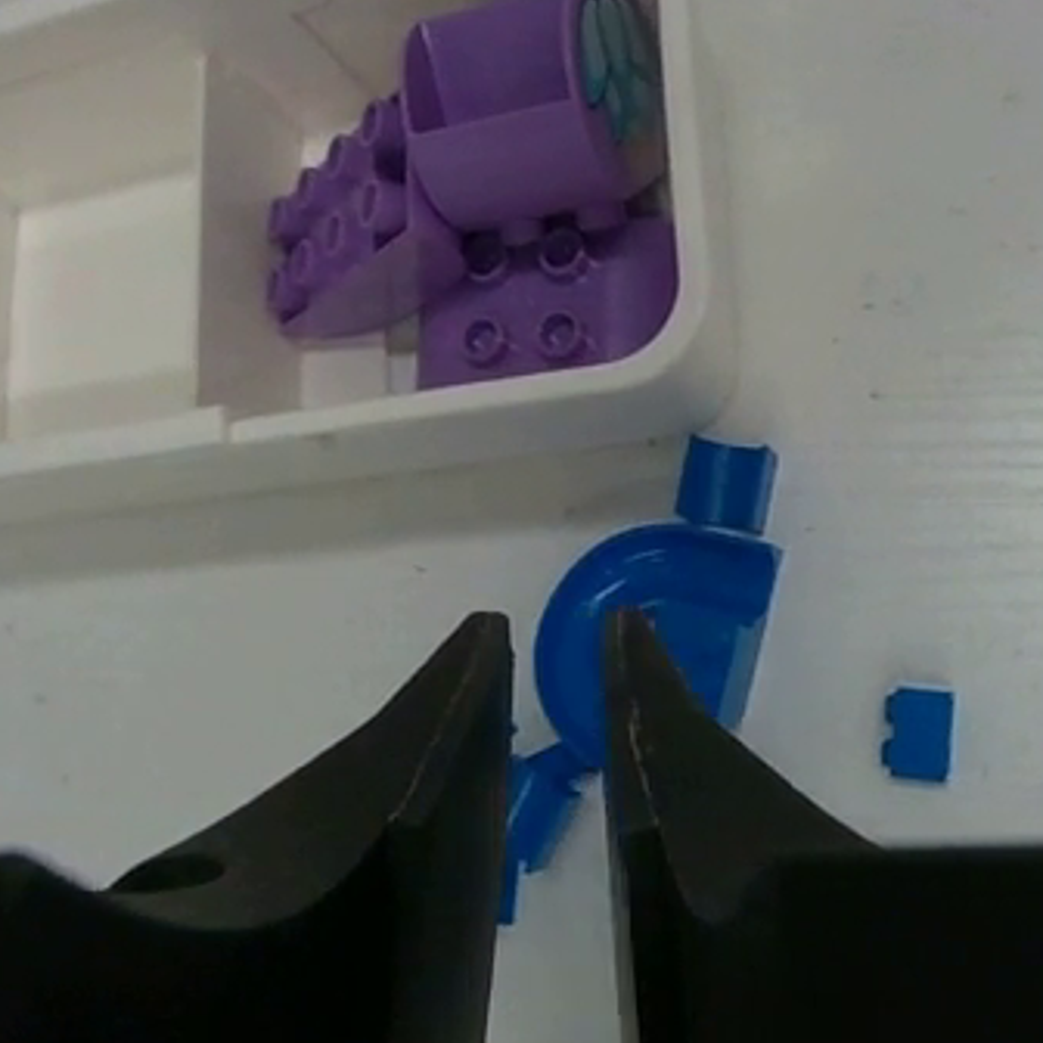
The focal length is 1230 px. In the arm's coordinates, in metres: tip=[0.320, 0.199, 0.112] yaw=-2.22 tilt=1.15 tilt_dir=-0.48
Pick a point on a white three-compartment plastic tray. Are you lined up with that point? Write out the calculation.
White three-compartment plastic tray: pixel (100, 135)
Where the gripper would land if lowered vertically: (736, 686)
Error right in the picture: about -0.139 m
Error up in the picture: about 0.128 m
Picture right, in the arm's axes = (cos(yaw), sin(yaw)) = (cos(-2.22), sin(-2.22)) = (-0.605, -0.797)
Picture up, in the arm's axes = (-sin(yaw), cos(yaw)) = (0.797, -0.605)
Move = error right * picture right + error up * picture up = -0.139 * (-0.605, -0.797) + 0.128 * (0.797, -0.605) = (0.186, 0.033) m
Goal = tip + move = (0.320, 0.199) + (0.186, 0.033) = (0.506, 0.232) m
Distance to move = sqrt(0.186^2 + 0.033^2) = 0.189 m
Lined up (within 0.02 m)? 0.189 >= 0.02, so no
